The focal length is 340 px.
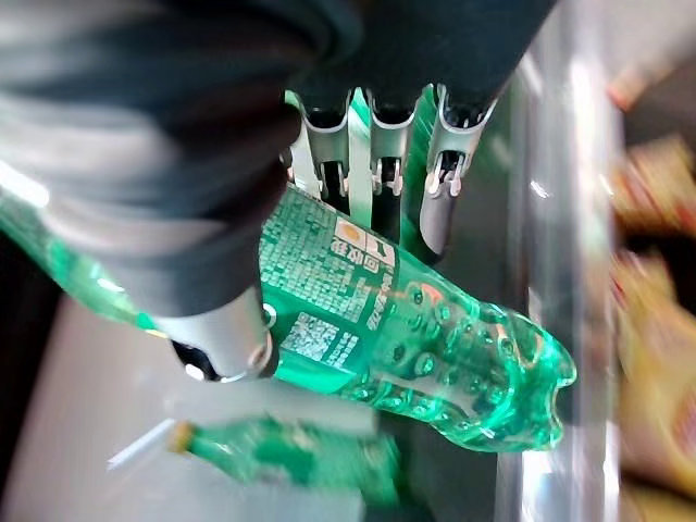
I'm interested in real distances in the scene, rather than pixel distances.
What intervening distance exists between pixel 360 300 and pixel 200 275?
0.067 meters

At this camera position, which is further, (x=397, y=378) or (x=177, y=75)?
(x=397, y=378)

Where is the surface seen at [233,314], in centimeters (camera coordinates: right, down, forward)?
(-2.2, 0.8, 7.8)

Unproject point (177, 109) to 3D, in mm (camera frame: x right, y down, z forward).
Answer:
(-20, -22, 45)

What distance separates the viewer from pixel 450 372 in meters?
0.140

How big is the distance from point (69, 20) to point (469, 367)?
150 millimetres

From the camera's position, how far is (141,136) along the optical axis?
4.5 centimetres

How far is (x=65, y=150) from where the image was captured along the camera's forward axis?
45mm

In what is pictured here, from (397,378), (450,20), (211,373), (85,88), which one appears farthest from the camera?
(397,378)

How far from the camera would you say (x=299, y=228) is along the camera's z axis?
115mm

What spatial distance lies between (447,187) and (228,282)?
0.116m

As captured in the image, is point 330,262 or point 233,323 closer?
point 233,323

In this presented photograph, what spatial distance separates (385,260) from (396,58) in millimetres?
68

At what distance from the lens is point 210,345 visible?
0.271ft

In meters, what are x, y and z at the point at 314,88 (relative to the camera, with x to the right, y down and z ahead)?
(-0.004, -0.047, 0.085)

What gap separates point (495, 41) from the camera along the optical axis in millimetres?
70

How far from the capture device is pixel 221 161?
0.051 meters

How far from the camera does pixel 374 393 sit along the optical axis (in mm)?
133

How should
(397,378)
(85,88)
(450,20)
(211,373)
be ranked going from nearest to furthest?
(85,88)
(450,20)
(211,373)
(397,378)

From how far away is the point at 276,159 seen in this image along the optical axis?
0.207 feet

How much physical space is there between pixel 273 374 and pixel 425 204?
106mm

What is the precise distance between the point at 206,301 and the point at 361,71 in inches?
2.33

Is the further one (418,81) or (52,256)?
(52,256)
